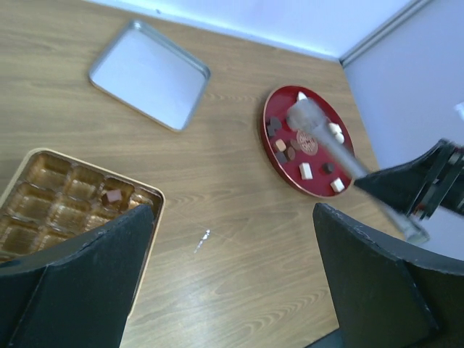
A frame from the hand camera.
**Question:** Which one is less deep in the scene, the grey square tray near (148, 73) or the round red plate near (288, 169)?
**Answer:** The grey square tray.

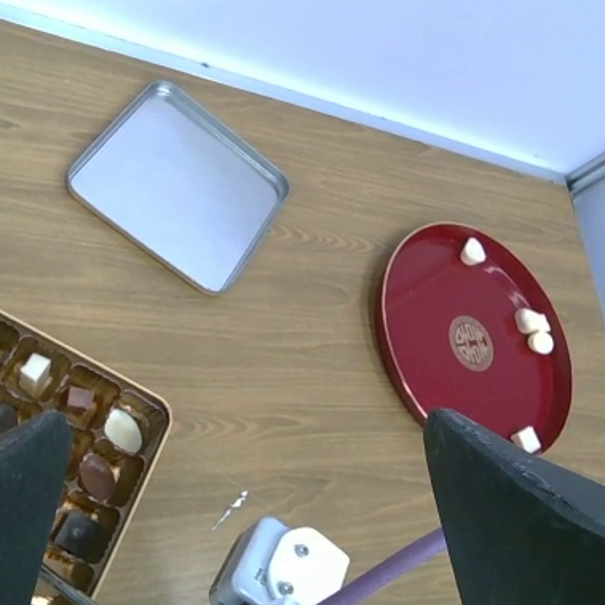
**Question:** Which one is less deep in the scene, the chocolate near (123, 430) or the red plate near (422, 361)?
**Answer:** The chocolate.

